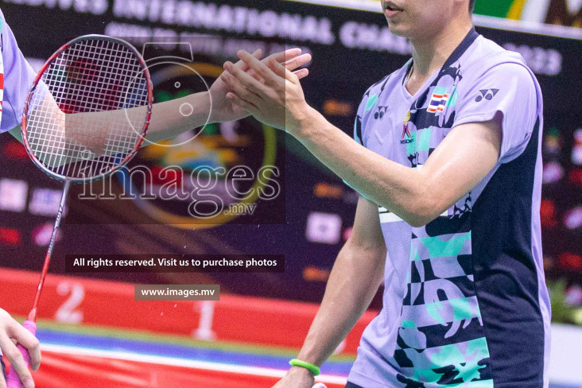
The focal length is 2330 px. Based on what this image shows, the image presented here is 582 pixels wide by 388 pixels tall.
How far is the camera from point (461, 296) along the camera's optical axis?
459 cm

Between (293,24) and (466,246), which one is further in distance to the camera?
(293,24)

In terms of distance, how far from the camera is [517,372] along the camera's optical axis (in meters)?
4.55

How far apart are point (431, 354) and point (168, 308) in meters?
0.69

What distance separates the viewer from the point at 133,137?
469cm

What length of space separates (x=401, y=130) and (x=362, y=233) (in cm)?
41

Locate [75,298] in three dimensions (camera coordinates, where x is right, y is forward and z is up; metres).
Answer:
(-1.69, 18.29, -0.82)

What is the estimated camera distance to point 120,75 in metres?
4.66

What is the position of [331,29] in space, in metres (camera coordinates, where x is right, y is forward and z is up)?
(0.32, 18.48, 1.30)

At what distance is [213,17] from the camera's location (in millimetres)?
18291

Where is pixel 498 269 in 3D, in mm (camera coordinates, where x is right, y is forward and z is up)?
(403, 4563, -147)

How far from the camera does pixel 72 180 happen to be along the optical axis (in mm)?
4469

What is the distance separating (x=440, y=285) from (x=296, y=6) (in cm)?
1389

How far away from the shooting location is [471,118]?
444 cm

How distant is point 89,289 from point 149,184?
13596mm

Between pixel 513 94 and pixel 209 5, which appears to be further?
pixel 209 5

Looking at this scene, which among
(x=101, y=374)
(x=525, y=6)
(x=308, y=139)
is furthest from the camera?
(x=525, y=6)

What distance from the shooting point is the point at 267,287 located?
1851cm

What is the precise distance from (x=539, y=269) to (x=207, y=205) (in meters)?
0.68

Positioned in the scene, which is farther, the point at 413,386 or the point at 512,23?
the point at 512,23

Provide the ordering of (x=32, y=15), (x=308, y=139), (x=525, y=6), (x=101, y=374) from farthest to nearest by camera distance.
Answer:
1. (x=525, y=6)
2. (x=32, y=15)
3. (x=101, y=374)
4. (x=308, y=139)

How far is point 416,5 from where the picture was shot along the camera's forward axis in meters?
4.78

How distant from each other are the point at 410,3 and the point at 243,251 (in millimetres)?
611
